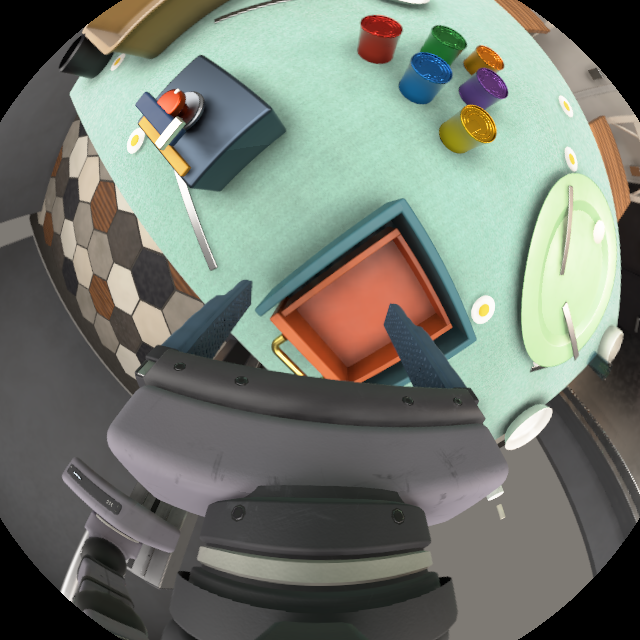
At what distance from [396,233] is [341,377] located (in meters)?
0.207

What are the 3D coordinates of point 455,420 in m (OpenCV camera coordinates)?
(0.049, 0.036, 0.066)

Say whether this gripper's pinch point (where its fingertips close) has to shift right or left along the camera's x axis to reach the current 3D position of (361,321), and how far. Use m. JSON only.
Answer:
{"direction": "right", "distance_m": 0.059}

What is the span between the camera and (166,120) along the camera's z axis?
12.6 centimetres

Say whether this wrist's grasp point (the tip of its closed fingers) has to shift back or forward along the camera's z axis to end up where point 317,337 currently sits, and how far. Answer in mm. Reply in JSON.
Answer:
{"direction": "forward", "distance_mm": 122}

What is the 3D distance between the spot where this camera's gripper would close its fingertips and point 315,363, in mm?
118

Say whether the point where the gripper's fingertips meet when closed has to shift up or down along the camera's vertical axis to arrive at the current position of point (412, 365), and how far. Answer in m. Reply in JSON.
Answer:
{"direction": "down", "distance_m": 0.046}

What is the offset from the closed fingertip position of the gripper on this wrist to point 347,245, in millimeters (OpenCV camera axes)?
(27, -58, 8)

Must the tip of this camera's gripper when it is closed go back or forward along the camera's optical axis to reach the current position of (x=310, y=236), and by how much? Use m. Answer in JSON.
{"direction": "forward", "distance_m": 0.088}

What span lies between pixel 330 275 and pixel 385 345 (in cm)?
14.9

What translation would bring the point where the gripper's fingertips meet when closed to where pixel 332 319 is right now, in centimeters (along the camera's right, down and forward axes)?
(1.8, 1.5, 11.6)

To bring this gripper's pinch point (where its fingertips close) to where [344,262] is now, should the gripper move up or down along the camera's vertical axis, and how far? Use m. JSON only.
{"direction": "up", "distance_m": 0.052}

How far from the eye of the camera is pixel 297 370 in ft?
1.053

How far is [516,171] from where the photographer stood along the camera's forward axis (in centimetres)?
20.8

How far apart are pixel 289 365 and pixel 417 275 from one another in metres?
0.213

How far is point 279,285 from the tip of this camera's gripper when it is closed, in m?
0.090

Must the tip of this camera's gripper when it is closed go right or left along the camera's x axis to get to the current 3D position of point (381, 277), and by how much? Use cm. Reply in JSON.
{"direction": "right", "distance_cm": 8.2}

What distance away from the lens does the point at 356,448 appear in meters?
0.053

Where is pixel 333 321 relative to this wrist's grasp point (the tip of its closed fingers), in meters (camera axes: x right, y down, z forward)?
(0.019, 0.018, 0.118)

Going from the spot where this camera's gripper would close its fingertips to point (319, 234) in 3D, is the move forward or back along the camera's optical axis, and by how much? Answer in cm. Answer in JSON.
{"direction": "forward", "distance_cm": 8.6}
